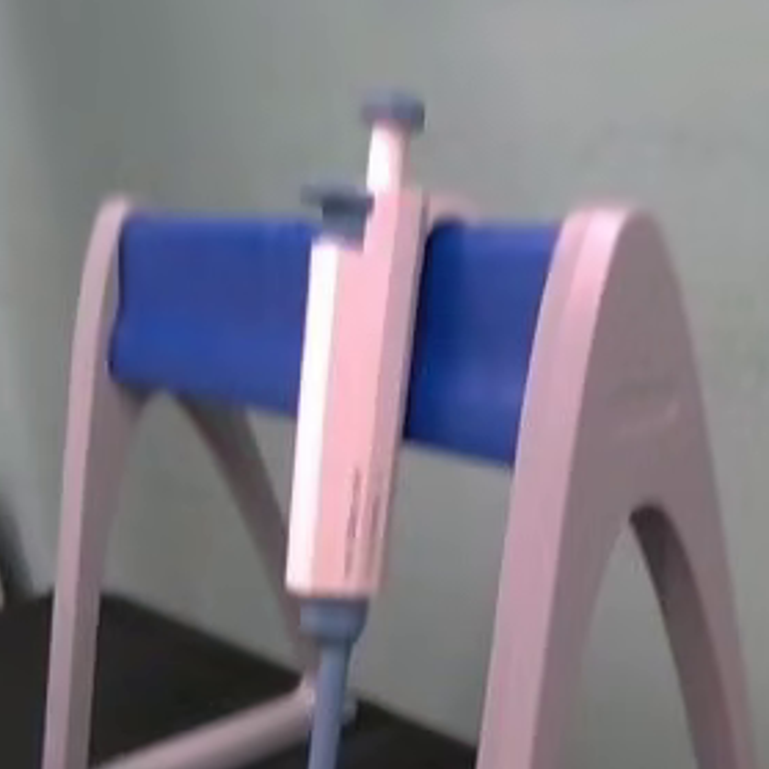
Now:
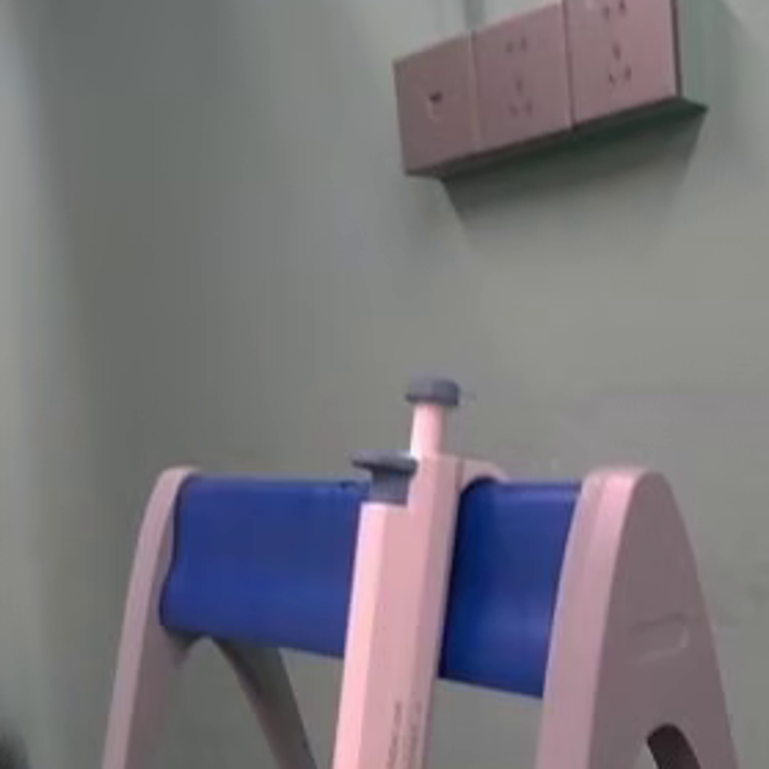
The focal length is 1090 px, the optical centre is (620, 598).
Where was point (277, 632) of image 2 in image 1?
[231, 387]
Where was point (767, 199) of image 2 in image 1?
out of view
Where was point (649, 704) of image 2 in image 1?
[631, 480]
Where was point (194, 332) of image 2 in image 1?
[150, 49]
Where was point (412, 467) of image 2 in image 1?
[367, 202]
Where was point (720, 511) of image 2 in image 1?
[724, 270]
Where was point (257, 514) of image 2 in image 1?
[205, 254]
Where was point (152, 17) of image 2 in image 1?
out of view
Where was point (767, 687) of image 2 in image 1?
[764, 463]
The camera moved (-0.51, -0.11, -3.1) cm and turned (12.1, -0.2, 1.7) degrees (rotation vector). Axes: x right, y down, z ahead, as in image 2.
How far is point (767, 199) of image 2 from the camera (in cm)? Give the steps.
Match in image 1: out of view, so can't triangulate
Depth by eye: about 69.3 cm
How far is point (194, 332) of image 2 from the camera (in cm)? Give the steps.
Match in image 1: (150, 49)
Lens distortion: too large to triangulate
Depth by eye: about 109.3 cm
